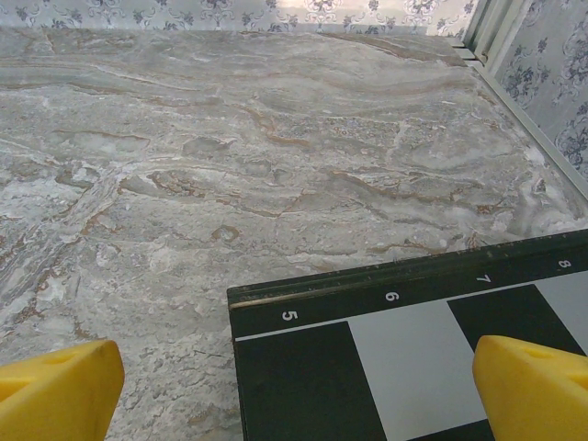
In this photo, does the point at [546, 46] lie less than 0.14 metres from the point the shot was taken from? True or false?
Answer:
False
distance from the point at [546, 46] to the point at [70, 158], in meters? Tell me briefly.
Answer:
About 0.444 metres.
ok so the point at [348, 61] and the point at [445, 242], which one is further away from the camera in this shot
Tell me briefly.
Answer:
the point at [348, 61]
